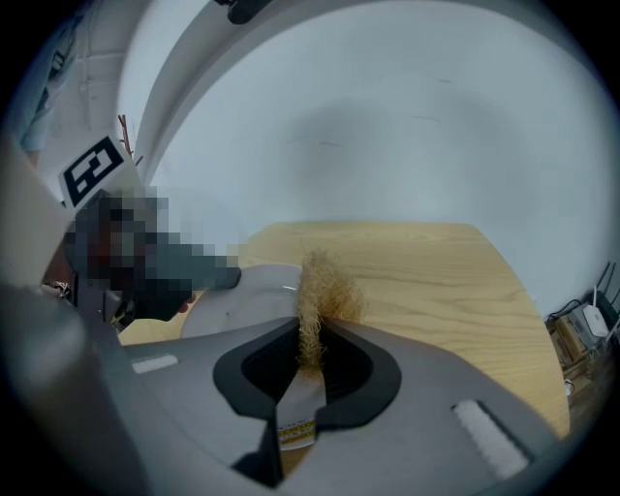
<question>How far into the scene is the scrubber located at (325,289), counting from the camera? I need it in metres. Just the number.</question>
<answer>0.111</answer>
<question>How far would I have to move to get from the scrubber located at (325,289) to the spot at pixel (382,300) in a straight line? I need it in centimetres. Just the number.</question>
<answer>8.5</answer>
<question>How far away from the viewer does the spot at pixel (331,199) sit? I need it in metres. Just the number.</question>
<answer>0.369</answer>
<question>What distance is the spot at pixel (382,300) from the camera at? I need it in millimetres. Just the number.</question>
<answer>151</answer>
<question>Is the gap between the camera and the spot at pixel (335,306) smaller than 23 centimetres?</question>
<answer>yes</answer>
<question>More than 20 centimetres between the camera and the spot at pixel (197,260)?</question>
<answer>no</answer>
